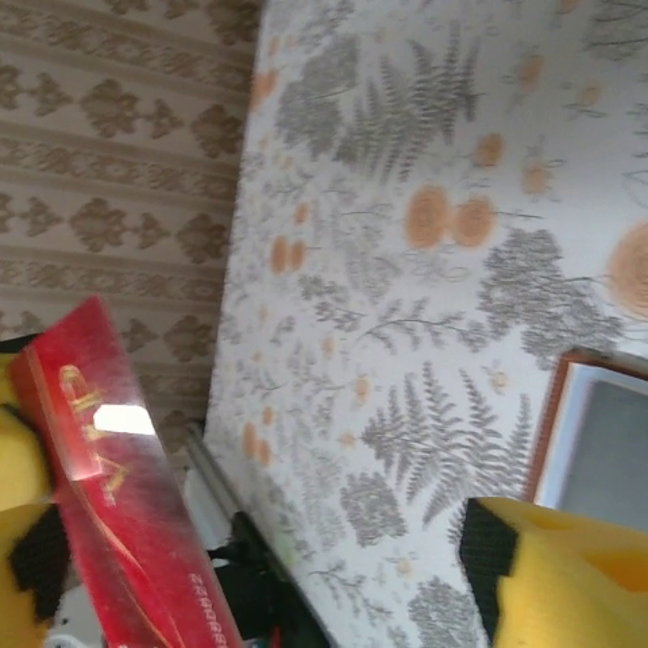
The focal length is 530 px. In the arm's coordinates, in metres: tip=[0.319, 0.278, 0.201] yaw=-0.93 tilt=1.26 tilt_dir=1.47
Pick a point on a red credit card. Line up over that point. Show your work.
Red credit card: at (142, 563)
Where the gripper would land: right of the image
Error right in the image ≈ -0.022 m
Error up in the image ≈ -0.008 m
Image right, in the arm's axes = (cos(yaw), sin(yaw)) = (cos(-0.93), sin(-0.93)) = (0.598, -0.802)
Image up, in the arm's axes = (-sin(yaw), cos(yaw)) = (0.802, 0.598)
Move = error right × image right + error up × image up = -0.022 × (0.598, -0.802) + (-0.008) × (0.802, 0.598) = (-0.020, 0.013) m
Goal = tip + move = (0.319, 0.278) + (-0.020, 0.013) = (0.299, 0.291) m
Length of the move = √((-0.020)² + 0.013²) = 0.024 m
Lined up to begin with (within 0.02 m)? 0.024 ≥ 0.02, so no
